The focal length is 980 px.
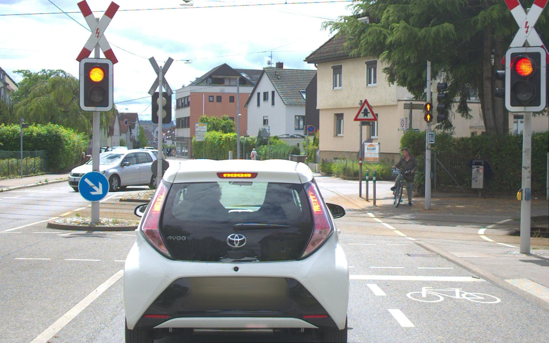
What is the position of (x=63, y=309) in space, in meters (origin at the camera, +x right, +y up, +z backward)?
(-2.00, -1.35, -9.35)

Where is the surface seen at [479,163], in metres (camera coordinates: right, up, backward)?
(6.23, 0.14, -29.59)

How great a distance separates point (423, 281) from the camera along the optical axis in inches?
480

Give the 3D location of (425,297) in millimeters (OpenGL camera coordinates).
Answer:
(1662, -1398, -10680)

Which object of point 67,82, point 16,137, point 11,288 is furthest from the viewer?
point 67,82

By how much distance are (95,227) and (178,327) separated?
12046 millimetres

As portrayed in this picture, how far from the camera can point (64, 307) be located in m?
9.63

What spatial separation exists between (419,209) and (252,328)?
20.7 m

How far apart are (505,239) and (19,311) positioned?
42.8 ft

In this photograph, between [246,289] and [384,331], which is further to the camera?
[384,331]

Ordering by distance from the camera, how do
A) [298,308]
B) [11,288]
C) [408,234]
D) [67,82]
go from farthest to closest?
1. [67,82]
2. [408,234]
3. [11,288]
4. [298,308]

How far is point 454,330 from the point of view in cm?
868

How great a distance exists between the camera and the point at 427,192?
101ft

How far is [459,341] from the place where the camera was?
821cm

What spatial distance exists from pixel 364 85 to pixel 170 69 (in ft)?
85.1

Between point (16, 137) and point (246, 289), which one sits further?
point (16, 137)

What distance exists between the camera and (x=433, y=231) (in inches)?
839

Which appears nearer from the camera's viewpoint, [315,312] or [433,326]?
[315,312]

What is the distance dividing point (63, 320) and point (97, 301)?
3.64 ft

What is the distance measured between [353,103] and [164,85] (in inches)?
1058

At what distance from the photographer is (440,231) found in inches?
838

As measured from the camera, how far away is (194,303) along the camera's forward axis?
6695 millimetres

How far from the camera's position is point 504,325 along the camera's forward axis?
8853 mm
